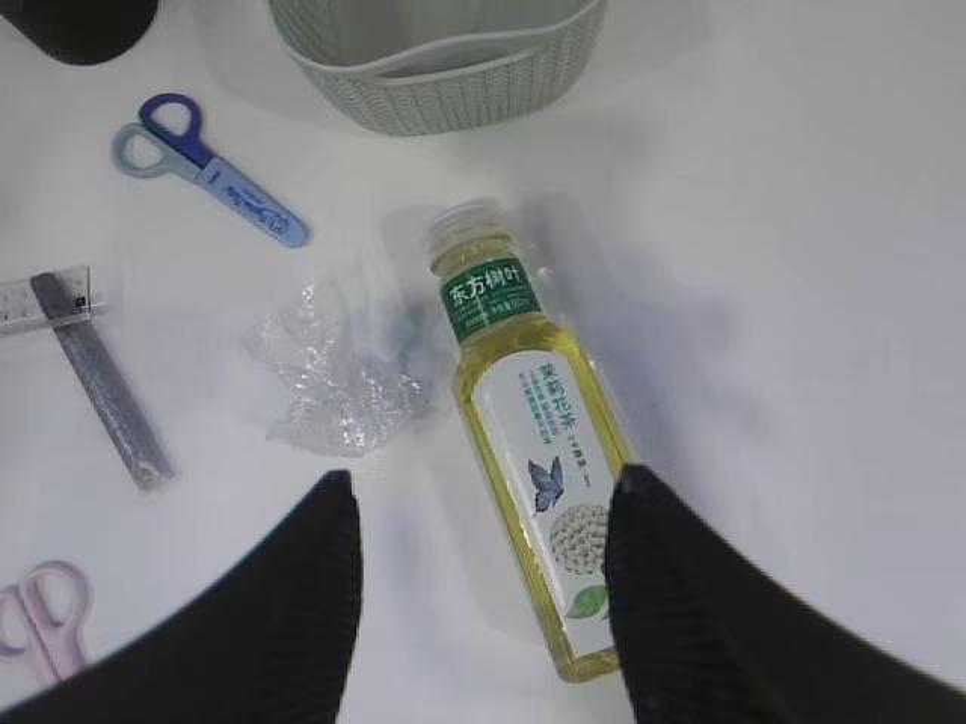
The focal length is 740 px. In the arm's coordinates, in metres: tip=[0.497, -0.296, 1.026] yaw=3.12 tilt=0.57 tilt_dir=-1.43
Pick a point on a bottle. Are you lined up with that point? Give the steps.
Bottle: at (529, 453)
Spot straight below the gripper: (515, 458)
Gap right in the image ~ 0.005 m
Gap up in the image ~ 0.001 m
Image right, in the arm's axes = (cos(yaw), sin(yaw)) = (cos(3.12), sin(3.12)) = (-1.000, 0.022)
Image up, in the arm's axes = (-sin(yaw), cos(yaw)) = (-0.022, -1.000)
Move = gap right * image right + gap up * image up = 0.005 * (-1.000, 0.022) + 0.001 * (-0.022, -1.000) = (-0.005, -0.001) m
Goal = tip + move = (0.497, -0.296) + (-0.005, -0.001) = (0.492, -0.297) m
Distance to move = sqrt((-0.005)**2 + (-0.001)**2) = 0.005 m
Lined up (within 0.02 m)? 0.005 < 0.02, so yes
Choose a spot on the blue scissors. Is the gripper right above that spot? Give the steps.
Blue scissors: at (213, 169)
Spot straight below the gripper: (515, 458)
Gap right in the image ~ -0.161 m
Gap up in the image ~ 0.150 m
Image right, in the arm's axes = (cos(yaw), sin(yaw)) = (cos(3.12), sin(3.12)) = (-1.000, 0.022)
Image up, in the arm's axes = (-sin(yaw), cos(yaw)) = (-0.022, -1.000)
Move = gap right * image right + gap up * image up = -0.161 * (-1.000, 0.022) + 0.150 * (-0.022, -1.000) = (0.158, -0.154) m
Goal = tip + move = (0.497, -0.296) + (0.158, -0.154) = (0.655, -0.450) m
Distance to move = sqrt(0.158**2 + (-0.154)**2) = 0.221 m
Lined up (within 0.02 m)? 0.221 >= 0.02, so no
